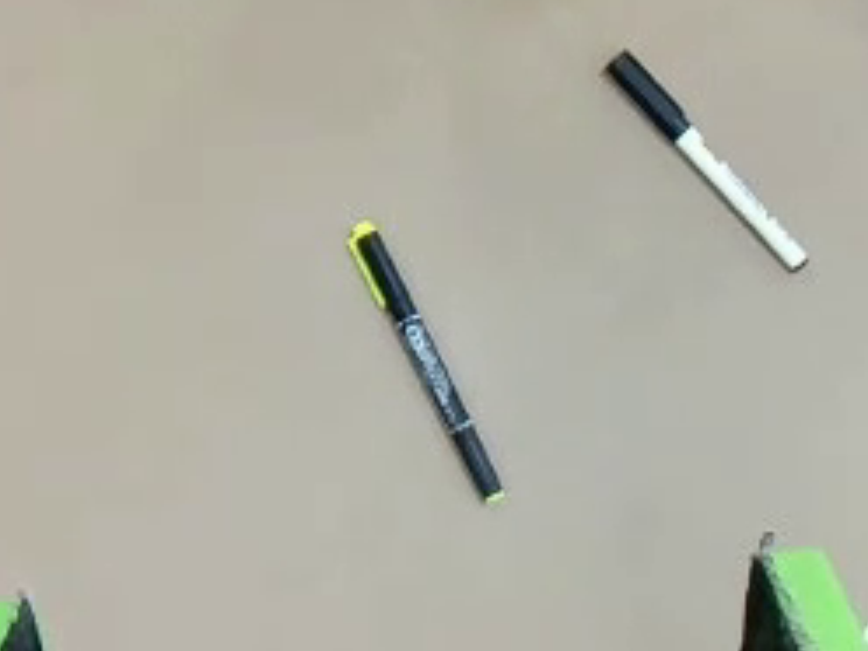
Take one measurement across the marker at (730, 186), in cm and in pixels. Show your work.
Real size ≈ 13.9 cm
Opposite edges: (613, 58), (804, 267)
Size in the image = √((804 − 613)² + (267 − 58)²) = 283 px
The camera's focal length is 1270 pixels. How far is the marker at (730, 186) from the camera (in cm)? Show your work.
Depth = focal length × real size ÷ size in the image = 1270 × 13.9 ÷ 283 = 62.4 cm
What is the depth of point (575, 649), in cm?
51.7
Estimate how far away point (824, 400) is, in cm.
56.9
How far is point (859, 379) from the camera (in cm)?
57.5
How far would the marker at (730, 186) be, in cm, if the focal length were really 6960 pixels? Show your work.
Depth = focal length × real size ÷ size in the image = 6960 × 13.9 ÷ 283 = 341.9 cm
